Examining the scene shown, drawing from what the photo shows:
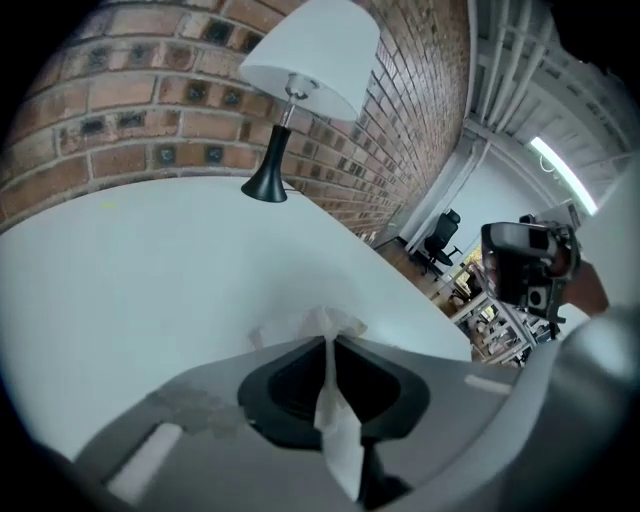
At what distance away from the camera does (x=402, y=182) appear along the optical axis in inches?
44.24

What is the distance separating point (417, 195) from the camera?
1.876 meters

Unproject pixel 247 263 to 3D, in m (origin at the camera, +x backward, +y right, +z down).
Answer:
(-0.149, -0.082, 0.003)

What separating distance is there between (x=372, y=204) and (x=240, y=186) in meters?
0.912

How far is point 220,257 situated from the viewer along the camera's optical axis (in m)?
0.139

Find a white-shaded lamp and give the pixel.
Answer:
[301,59]

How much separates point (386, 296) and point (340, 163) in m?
0.540

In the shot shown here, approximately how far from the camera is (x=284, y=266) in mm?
168

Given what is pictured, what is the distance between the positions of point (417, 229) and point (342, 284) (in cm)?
311.4

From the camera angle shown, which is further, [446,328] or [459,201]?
[459,201]

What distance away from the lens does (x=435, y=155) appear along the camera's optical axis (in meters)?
1.299

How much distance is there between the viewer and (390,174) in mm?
871

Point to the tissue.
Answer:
(322,327)

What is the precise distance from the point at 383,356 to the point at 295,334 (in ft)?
0.248

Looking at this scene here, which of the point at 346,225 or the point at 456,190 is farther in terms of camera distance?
the point at 456,190

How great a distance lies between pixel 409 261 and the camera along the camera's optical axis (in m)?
2.411

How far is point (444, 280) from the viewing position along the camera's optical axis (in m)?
2.532

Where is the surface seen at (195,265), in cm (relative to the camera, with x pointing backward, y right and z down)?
(-11.9, -12.4, 0.4)

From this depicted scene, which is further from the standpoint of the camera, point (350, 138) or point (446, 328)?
point (350, 138)
